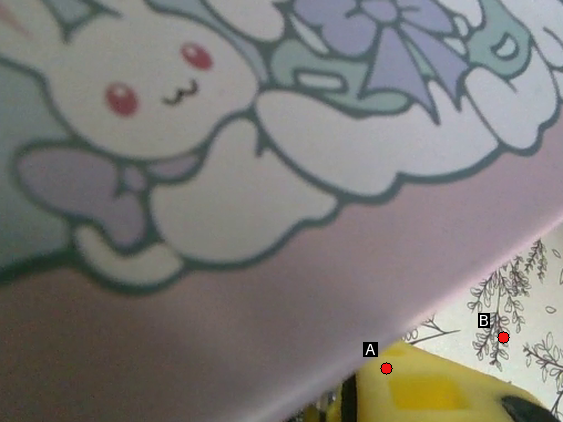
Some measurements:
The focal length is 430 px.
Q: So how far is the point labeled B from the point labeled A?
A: approx 8.7 cm
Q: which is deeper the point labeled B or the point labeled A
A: The point labeled B, it's more distant.
